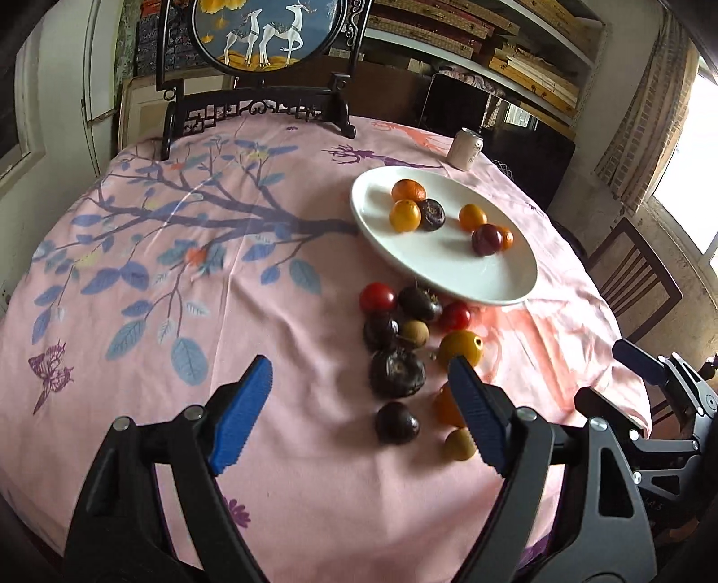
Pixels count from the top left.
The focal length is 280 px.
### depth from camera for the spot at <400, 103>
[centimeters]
104.7 centimeters

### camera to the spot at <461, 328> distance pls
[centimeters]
23.0 centimeters

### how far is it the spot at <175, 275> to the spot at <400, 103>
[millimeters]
1219 millimeters

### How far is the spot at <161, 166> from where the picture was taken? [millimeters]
334 millimeters

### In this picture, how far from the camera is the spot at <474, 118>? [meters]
1.047 meters

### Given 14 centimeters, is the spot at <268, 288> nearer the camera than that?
no

